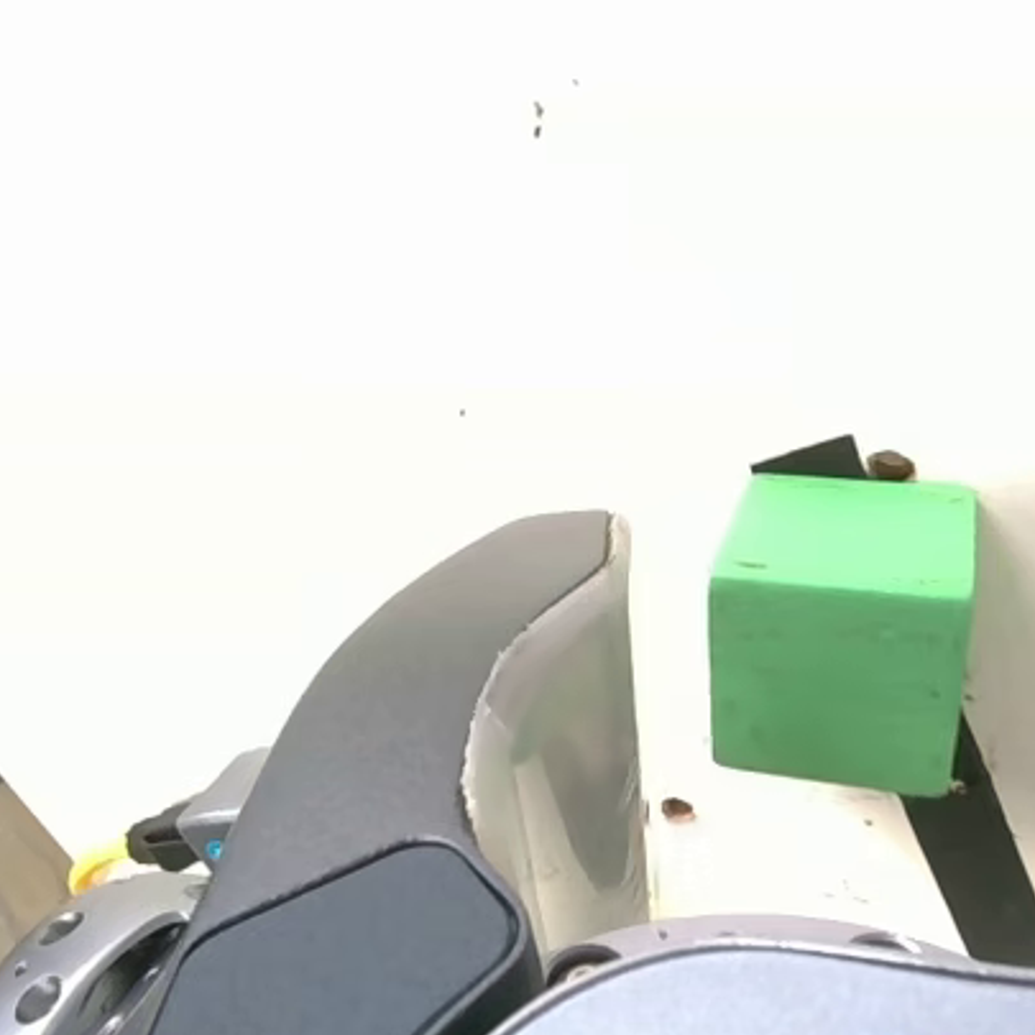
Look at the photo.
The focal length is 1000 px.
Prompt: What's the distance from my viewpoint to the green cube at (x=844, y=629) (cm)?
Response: 15.6 cm

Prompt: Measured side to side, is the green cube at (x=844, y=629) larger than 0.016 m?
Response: Yes

